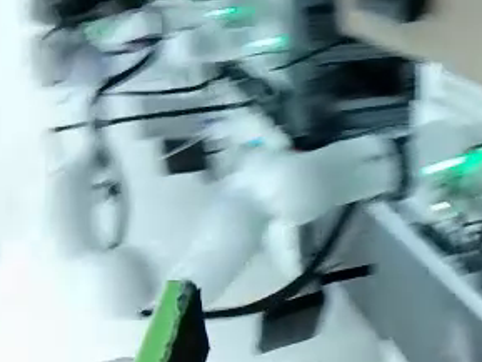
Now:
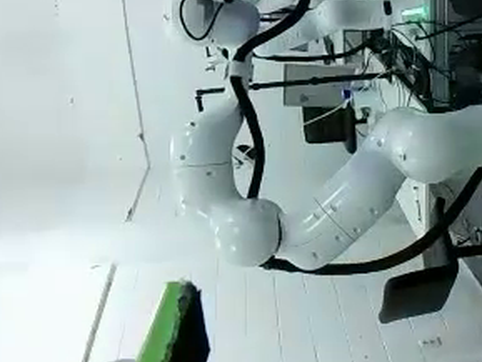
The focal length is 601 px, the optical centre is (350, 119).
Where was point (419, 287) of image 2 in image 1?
[290, 316]
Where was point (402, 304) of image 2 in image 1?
[278, 334]
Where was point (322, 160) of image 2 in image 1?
[183, 193]
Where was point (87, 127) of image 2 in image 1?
out of view
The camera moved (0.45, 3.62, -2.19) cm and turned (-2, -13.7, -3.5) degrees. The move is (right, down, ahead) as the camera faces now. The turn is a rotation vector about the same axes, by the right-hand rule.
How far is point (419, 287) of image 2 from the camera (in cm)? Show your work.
Match in image 1: (290, 316)
Lens distortion: too large to triangulate
Depth by eye ~ 269.7 cm
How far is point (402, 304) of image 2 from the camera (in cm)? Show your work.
Match in image 1: (278, 334)
Lens distortion: too large to triangulate
Depth by eye ~ 271.7 cm
